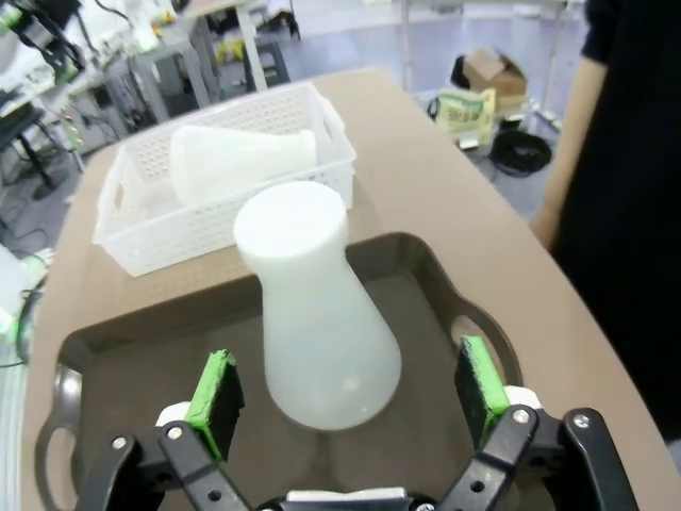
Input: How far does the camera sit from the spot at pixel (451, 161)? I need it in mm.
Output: 464
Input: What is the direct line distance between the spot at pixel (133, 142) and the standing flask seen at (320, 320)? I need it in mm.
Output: 437
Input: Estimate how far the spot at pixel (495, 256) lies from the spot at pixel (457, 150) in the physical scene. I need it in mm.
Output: 181
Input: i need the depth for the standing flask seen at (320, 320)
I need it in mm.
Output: 196
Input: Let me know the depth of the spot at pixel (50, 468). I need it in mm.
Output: 248
